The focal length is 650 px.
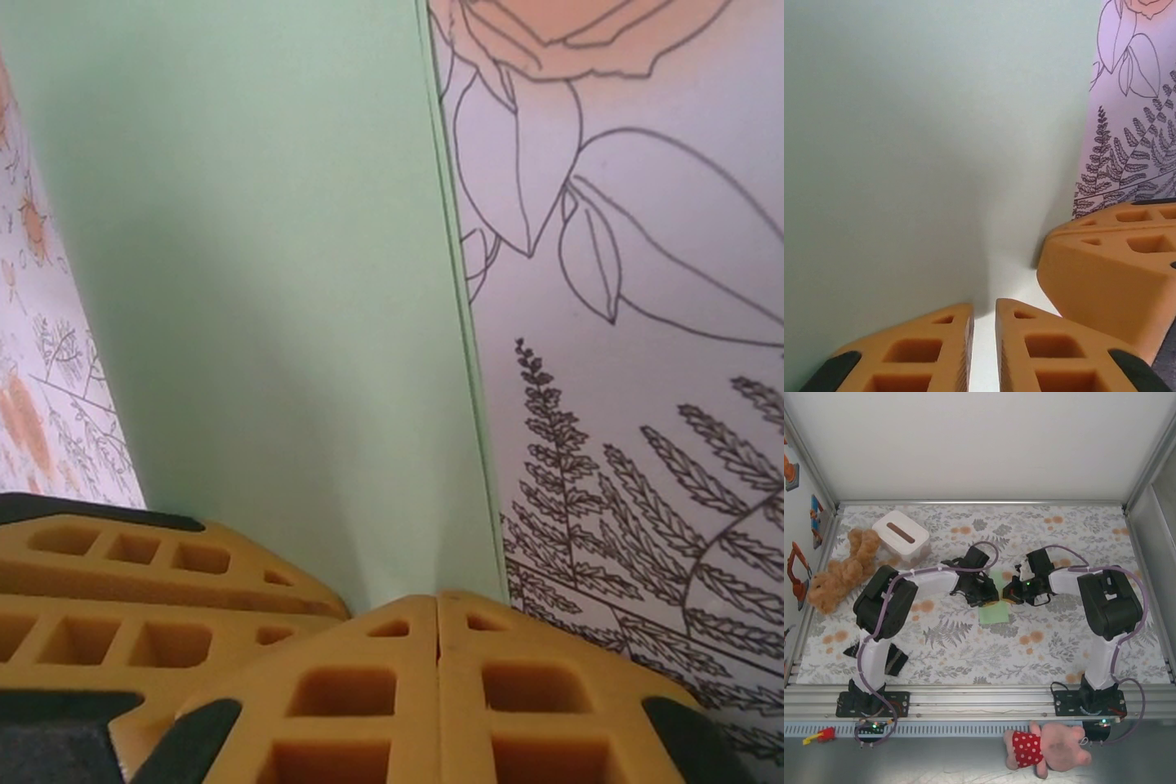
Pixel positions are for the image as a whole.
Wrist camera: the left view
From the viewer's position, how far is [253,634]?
0.321ft

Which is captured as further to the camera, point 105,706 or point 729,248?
point 105,706

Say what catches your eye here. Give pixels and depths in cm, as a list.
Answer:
- paper (258,295): 10.4 cm

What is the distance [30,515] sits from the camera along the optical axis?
122mm

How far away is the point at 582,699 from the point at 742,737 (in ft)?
0.052

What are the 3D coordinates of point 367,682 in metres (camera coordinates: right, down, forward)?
(-0.003, 0.033, 0.073)

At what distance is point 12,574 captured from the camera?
0.348 ft

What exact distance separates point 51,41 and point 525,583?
0.460 ft

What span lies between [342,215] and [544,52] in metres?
0.034

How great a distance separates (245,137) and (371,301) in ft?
0.107

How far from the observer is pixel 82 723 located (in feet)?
0.250

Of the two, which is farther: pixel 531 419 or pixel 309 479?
pixel 309 479

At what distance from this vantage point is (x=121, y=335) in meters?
0.154

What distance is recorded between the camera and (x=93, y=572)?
0.107 meters

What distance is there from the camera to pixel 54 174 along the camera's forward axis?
15.5cm

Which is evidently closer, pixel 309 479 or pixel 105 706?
pixel 105 706

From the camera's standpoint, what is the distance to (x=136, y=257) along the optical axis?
135mm

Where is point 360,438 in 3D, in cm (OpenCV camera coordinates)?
(-0.5, 0.7, 9.5)
